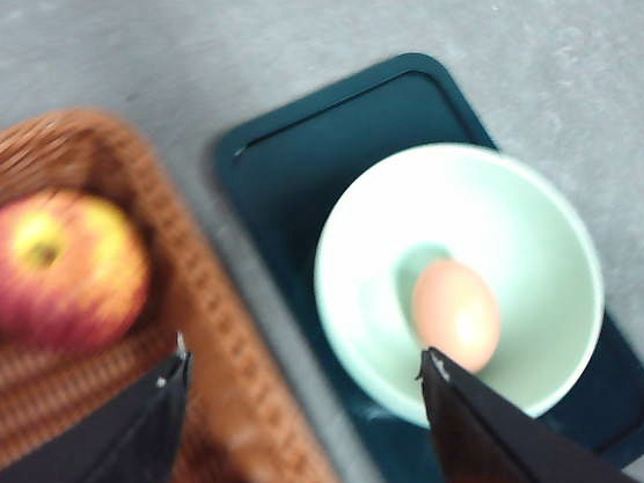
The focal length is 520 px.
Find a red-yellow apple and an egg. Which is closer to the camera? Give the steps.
Red-yellow apple: pixel (56, 268), depth ≈ 21.2 cm
Egg: pixel (454, 304), depth ≈ 29.1 cm
Comparison: 21.2 < 29.1
Closer: red-yellow apple
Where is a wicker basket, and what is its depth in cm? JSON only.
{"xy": [248, 441], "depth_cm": 23.4}
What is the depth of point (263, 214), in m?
0.310
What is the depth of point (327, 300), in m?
0.245
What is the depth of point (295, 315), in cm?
29.5
